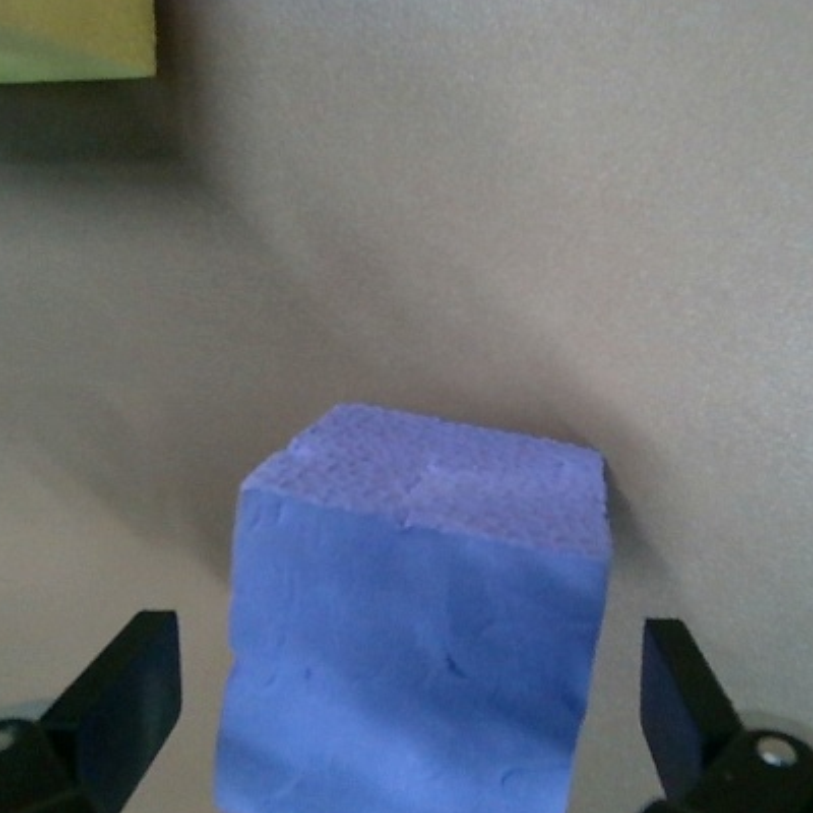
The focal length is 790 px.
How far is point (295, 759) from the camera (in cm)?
12.7
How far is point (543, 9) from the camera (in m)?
0.155
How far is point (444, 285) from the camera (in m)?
0.169
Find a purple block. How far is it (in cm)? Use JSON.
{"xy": [421, 559], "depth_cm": 11.9}
